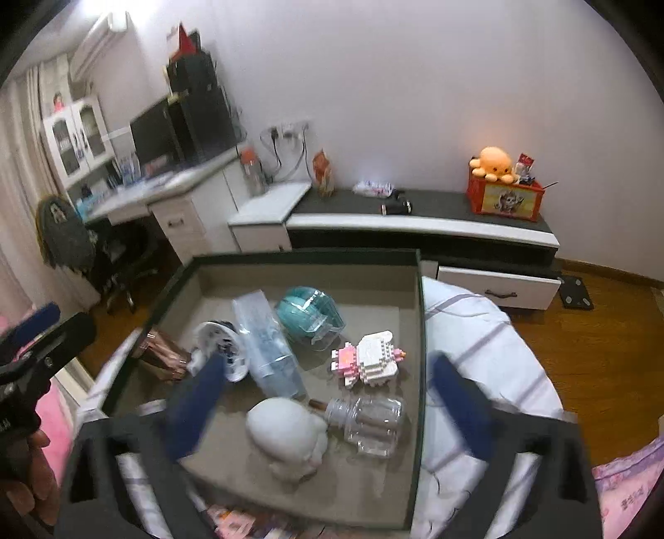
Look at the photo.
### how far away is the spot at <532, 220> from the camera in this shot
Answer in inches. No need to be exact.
33 inches.

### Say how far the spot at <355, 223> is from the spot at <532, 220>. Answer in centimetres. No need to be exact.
80 centimetres.

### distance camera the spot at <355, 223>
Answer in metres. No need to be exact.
0.98 metres.

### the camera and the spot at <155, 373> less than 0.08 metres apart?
No.

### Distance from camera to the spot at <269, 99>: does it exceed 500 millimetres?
Yes.

